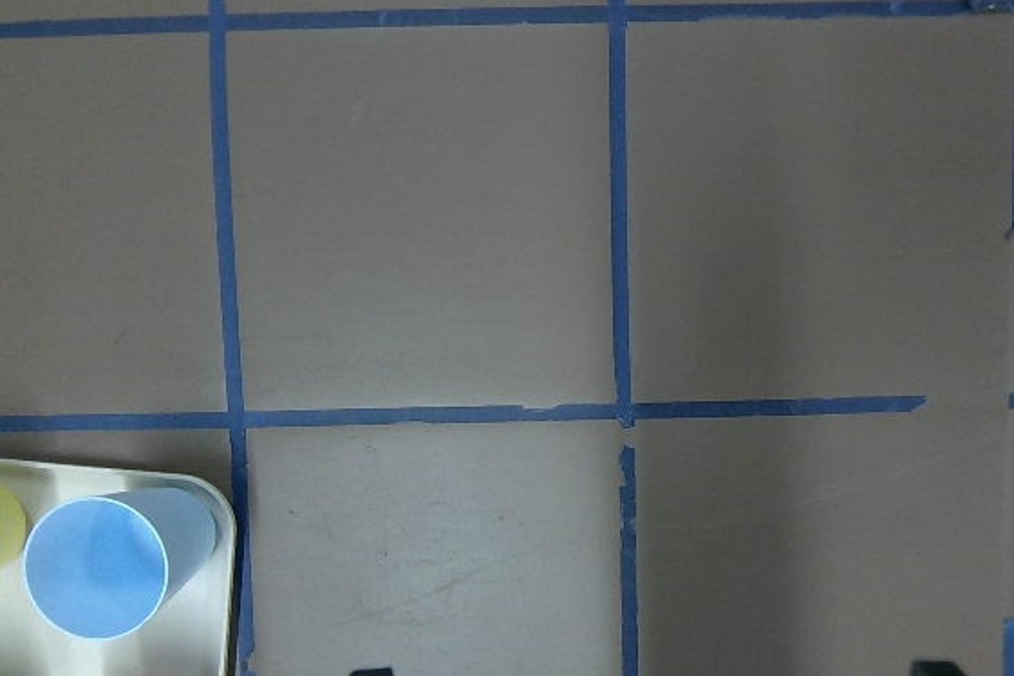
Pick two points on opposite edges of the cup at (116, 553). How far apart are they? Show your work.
True size: about 7.7 cm
Edge pixels: (66, 503), (163, 600)
Apparent size = sqrt((163 - 66)^2 + (600 - 503)^2) = 137 px
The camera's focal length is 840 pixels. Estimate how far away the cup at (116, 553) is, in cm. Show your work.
Distance = focal length * true size / apparent size = 840 * 7.7 / 137 = 47.2 cm
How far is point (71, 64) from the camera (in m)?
0.50
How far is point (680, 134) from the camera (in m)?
0.51
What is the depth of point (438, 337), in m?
0.51
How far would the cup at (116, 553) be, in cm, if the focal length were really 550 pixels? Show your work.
Distance = focal length * true size / apparent size = 550 * 7.7 / 137 = 30.9 cm
